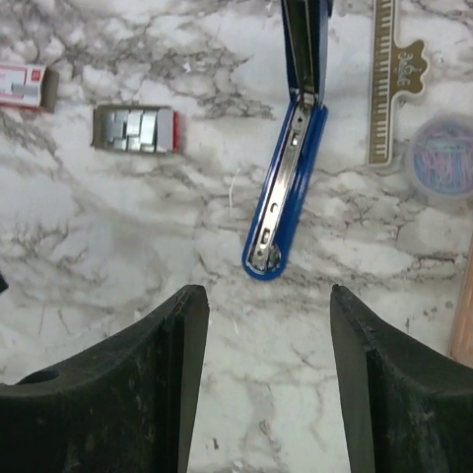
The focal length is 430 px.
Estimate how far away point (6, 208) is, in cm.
40.2
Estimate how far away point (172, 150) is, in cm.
36.2
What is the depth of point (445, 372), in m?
0.072
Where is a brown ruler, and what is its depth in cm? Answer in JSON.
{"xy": [389, 70], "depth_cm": 33.4}
